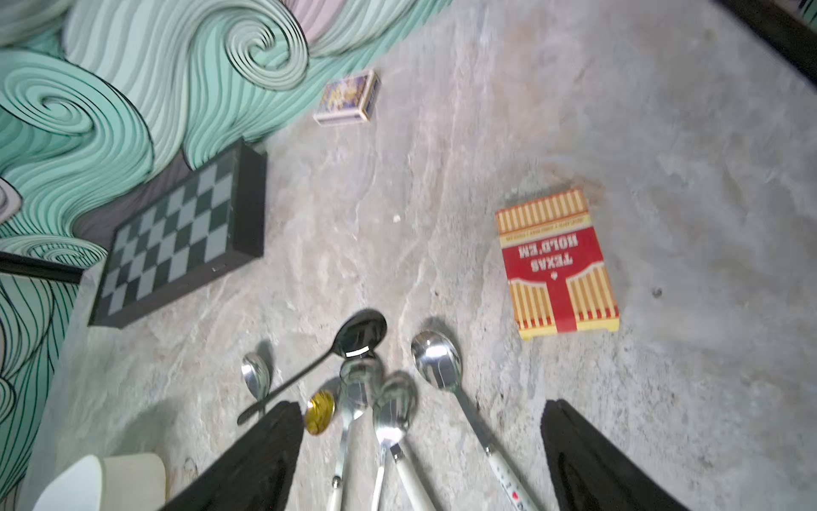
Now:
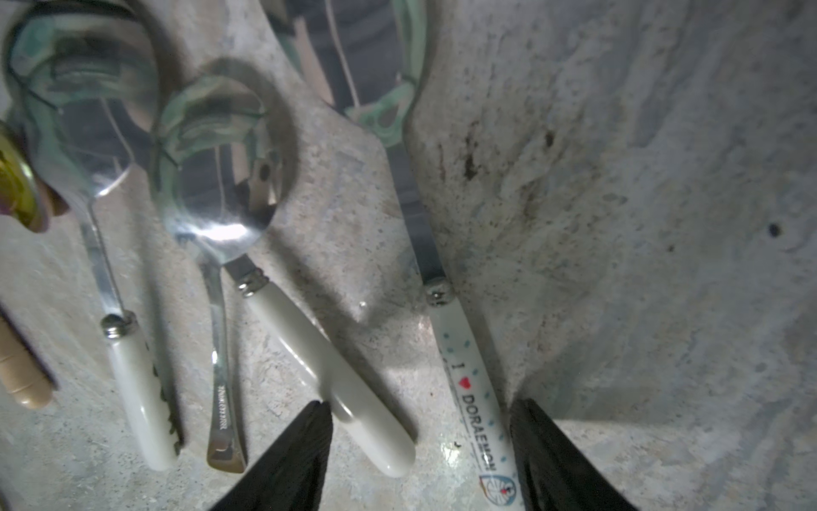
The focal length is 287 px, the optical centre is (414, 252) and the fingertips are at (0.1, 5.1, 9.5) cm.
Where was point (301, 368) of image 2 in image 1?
[413, 505]
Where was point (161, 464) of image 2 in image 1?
out of view
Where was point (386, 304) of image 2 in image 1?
[451, 471]
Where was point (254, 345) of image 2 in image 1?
[389, 500]
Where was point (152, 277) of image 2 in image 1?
[350, 461]
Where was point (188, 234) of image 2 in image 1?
[382, 433]
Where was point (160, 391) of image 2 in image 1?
out of view
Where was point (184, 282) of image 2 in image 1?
[363, 462]
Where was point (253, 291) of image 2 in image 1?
[399, 459]
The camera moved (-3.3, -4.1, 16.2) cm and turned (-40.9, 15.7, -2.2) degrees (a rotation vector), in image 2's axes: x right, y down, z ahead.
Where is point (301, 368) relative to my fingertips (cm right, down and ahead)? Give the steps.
Match in image 1: (413, 505)
Lens distortion: small, but non-square pixels can throw off triangulation
Depth by eye: about 9.4 cm
Right of the camera: about -3.7 cm
Down from the camera: about 3.6 cm
Offset = (right, down, depth) - fingertips = (-3.7, 3.6, 9.4) - (0.1, 5.1, 9.5) = (-3.8, -1.5, -0.1) cm
If I closed now, would that point be between the fingertips? maybe
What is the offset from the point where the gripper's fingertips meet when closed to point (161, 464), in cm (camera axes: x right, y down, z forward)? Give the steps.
Match in image 1: out of view, so can't triangulate
Depth by eye: about 13.3 cm
Right of the camera: about -11.8 cm
Down from the camera: about 9.2 cm
Offset = (right, down, depth) - fingertips = (-11.8, 9.2, 13.3) - (0.1, 5.1, 9.5) = (-11.9, 4.1, 3.8) cm
If I closed now, would that point be between the fingertips? no
